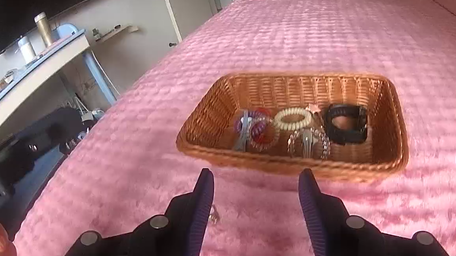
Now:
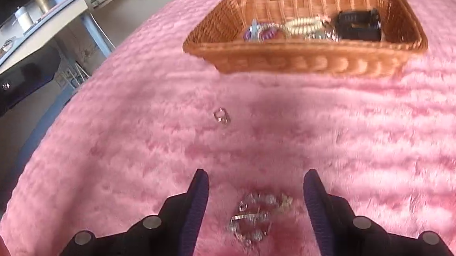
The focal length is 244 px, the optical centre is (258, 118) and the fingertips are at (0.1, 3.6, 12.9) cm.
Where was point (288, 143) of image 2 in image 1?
[268, 249]
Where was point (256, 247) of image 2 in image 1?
out of view
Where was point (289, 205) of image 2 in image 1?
out of view
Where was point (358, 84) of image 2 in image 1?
[339, 189]
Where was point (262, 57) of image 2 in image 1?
[251, 160]
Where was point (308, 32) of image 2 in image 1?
[297, 128]
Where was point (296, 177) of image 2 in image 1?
out of view
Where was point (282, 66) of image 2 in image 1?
[269, 167]
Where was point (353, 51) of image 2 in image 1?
[334, 172]
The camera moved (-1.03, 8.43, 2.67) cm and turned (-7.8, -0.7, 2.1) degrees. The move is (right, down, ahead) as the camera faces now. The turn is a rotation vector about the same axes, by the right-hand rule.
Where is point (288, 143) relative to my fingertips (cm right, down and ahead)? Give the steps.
Same point in image 1: (268, 249)
Lens distortion: too large to triangulate
Estimated depth ≈ 22.6 cm
Right of the camera = (x - centre x) × depth / focal length = (288 - 258) × 22.6 / 244 = 2.8 cm
Down from the camera = (y - centre y) × depth / focal length = (143 - 118) × 22.6 / 244 = 2.3 cm
From the fingertips = (right, down, depth) - fingertips = (2.8, 2.3, 22.6) - (0.1, 3.6, 12.9) = (2.7, -1.3, 9.7) cm
If I closed now, would that point be between the fingertips? no
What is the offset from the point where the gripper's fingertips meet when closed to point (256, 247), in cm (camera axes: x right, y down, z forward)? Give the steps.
Same point in image 1: out of view, so can't triangulate
Estimated depth ≈ 16.5 cm
Right of the camera ≈ -0.1 cm
Down from the camera ≈ 9.8 cm
From the fingertips = (right, down, depth) - fingertips = (-0.1, 9.8, 16.5) - (0.1, 3.6, 12.9) = (-0.2, 6.2, 3.6) cm
If I closed now, would that point be between the fingertips? no
